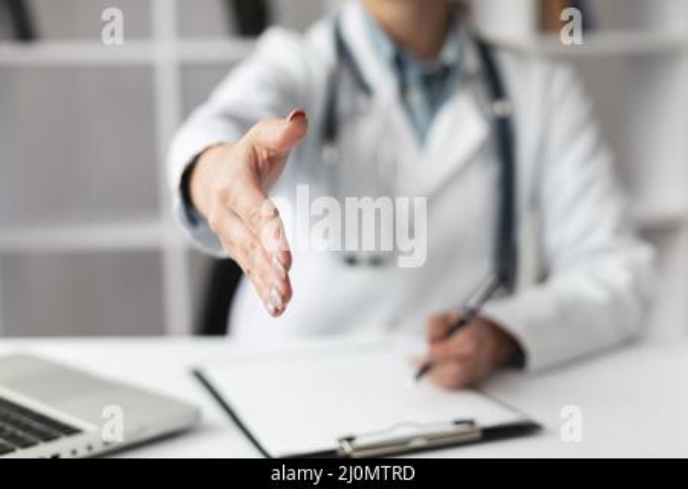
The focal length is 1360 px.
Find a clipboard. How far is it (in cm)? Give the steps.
Location: (340, 413)
Edges: (205, 388), (538, 425)
Size in pixels = √((538 - 205)² + (425 - 388)²) = 335 px
Real size ≈ 28.3 cm
Depth = focal length · real size / size in pixels = 1360 · 28.3 / 335 = 114.9 cm
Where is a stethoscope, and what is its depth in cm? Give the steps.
Location: (500, 138)
Edges: (335, 52), (516, 220)
Size in pixels = √((516 - 335)² + (220 - 52)²) = 247 px
Real size ≈ 30.4 cm
Depth = focal length · real size / size in pixels = 1360 · 30.4 / 247 = 167.4 cm
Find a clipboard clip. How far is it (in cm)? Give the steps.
Location: (410, 439)
Edges: (338, 448), (480, 428)
Size in pixels = √((480 - 338)² + (448 - 428)²) = 143 px
Real size ≈ 11.6 cm
Depth = focal length · real size / size in pixels = 1360 · 11.6 / 143 = 110.3 cm
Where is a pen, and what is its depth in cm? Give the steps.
Location: (464, 320)
Edges: (416, 381), (499, 280)
Size in pixels = √((499 - 416)² + (381 - 280)²) = 131 px
Real size ≈ 12.9 cm
Depth = focal length · real size / size in pixels = 1360 · 12.9 / 131 = 133.9 cm
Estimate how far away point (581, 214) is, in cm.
167.8
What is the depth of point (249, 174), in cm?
99.0
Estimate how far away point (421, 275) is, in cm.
163.4
